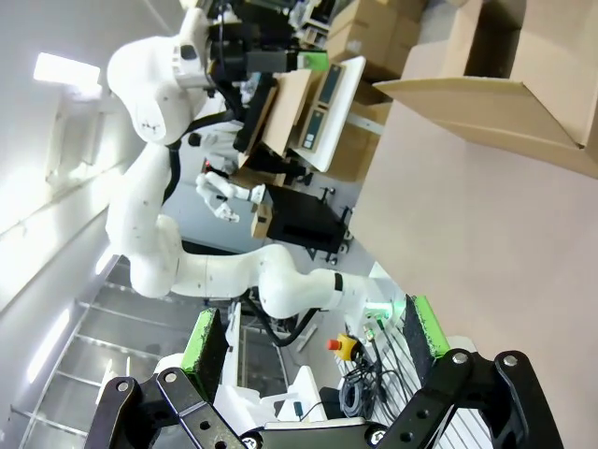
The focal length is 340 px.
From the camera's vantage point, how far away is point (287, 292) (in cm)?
81.9

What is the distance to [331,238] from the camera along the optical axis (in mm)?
2996

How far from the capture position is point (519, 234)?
1.469ft

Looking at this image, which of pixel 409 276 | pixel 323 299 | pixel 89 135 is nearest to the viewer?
pixel 409 276

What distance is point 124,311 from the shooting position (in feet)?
12.141

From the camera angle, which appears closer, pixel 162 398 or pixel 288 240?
pixel 162 398

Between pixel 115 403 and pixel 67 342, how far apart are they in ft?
12.445

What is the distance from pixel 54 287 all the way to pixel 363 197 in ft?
10.235

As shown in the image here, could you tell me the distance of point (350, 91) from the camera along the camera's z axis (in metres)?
1.527

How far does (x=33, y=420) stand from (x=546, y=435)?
3357 millimetres

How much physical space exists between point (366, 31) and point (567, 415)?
9.373ft

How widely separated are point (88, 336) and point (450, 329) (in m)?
3.715

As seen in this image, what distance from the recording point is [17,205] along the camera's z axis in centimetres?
178.5

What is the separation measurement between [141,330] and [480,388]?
406.2 cm

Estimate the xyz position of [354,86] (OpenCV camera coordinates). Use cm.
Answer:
(26.1, -68.1, 150.2)

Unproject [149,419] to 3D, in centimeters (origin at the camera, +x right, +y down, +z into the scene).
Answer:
(-5.0, 6.4, 9.5)

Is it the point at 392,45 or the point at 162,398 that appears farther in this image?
the point at 392,45

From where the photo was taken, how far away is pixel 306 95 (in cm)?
178.2

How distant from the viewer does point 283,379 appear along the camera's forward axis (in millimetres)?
3469

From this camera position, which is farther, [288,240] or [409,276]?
[288,240]

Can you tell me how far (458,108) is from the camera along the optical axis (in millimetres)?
419

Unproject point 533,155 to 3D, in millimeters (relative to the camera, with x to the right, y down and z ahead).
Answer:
(351, -113, 420)

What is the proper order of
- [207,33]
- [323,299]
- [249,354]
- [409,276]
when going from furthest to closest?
[249,354] → [323,299] → [409,276] → [207,33]
